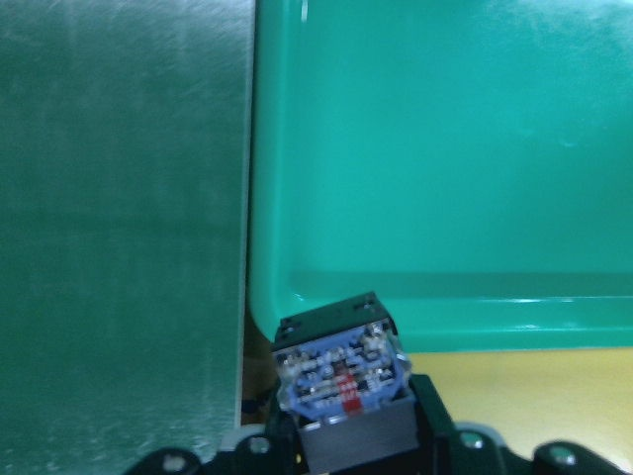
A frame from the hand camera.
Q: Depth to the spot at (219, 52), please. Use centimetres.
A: ~18.0 centimetres
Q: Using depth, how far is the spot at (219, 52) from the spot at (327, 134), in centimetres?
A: ~9.4 centimetres
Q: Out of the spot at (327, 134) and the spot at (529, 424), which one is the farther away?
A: The spot at (529, 424)
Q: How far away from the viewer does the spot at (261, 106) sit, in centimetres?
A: ~22.7 centimetres
